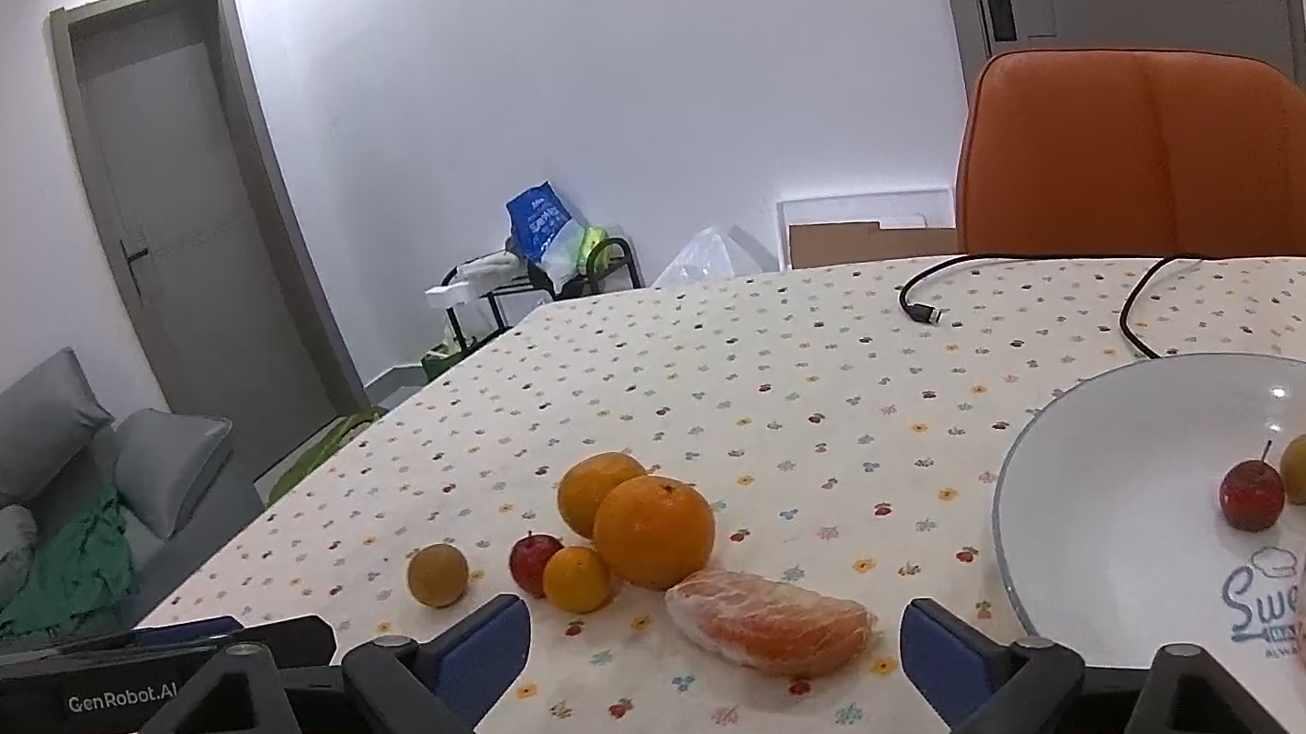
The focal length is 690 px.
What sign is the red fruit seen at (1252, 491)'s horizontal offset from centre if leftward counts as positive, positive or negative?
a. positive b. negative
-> b. negative
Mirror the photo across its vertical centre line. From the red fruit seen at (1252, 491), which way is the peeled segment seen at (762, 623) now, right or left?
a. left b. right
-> b. right
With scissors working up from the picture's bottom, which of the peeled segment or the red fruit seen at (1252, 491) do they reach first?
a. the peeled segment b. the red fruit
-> a. the peeled segment
